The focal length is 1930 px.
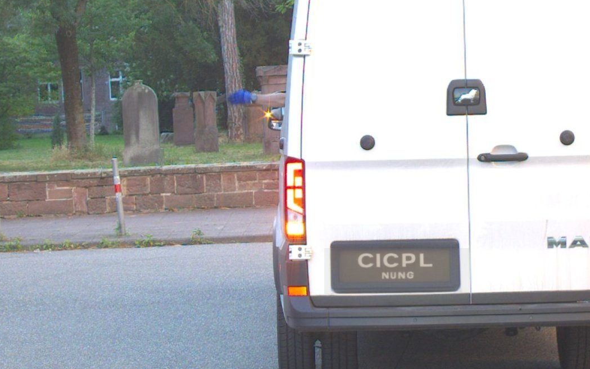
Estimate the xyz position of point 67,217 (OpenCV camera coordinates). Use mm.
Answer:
(-3049, 436, 25776)

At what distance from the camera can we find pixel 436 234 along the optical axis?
383 inches

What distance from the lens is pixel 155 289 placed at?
1660 cm

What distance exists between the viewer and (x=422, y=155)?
9.71 meters

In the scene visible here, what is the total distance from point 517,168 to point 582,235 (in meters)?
0.47

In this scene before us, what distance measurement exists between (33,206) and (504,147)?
17350 millimetres

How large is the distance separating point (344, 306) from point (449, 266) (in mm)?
568

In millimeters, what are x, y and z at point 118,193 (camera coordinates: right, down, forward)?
(-2401, 129, 26290)

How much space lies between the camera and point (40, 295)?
16288 millimetres

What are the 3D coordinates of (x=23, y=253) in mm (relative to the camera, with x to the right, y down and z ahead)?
(-3093, 788, 22012)

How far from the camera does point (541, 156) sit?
31.8ft

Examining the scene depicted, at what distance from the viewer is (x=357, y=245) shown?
9.73 metres

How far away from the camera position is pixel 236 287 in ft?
54.1

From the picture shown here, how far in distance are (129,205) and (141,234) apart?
9.91ft

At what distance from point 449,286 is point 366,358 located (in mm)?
1128

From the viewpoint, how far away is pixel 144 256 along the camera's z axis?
1978cm

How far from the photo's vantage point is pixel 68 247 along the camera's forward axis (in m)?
22.9
